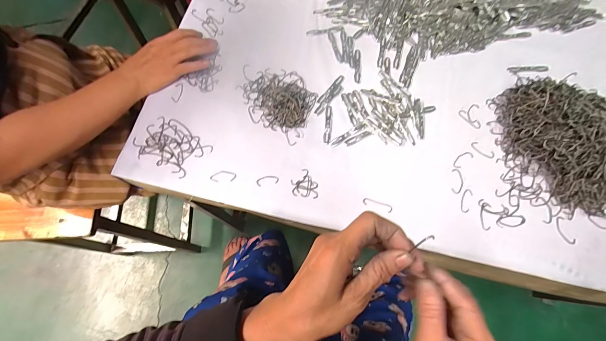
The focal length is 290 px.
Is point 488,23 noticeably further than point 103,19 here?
No

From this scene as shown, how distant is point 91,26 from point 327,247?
1.973 m

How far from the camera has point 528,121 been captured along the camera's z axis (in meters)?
0.422

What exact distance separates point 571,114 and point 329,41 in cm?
37.3

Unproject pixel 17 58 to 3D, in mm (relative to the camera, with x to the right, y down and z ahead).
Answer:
(-441, -173, 448)

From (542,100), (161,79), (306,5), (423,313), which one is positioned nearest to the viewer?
(423,313)

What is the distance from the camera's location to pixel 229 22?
1.798ft

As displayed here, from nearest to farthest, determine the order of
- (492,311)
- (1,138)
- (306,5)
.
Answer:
(1,138)
(306,5)
(492,311)

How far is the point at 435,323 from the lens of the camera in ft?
0.772

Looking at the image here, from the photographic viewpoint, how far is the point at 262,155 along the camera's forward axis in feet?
1.498

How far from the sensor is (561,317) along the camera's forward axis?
106.5 centimetres

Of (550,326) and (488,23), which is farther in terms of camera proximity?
(550,326)

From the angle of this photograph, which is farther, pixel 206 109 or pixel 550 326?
pixel 550 326

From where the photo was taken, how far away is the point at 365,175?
17.50 inches

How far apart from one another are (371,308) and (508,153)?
1.407 feet

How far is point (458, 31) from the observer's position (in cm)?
51.7

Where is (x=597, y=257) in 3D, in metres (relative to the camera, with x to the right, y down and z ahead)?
(0.405, 0.120, 0.399)

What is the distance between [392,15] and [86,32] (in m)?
1.748

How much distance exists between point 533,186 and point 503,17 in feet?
1.044

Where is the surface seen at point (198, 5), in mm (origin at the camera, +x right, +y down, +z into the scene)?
(-199, -316, 554)

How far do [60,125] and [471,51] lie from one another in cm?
65.4

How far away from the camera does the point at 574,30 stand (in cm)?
52.7

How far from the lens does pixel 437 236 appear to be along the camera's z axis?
1.346 feet
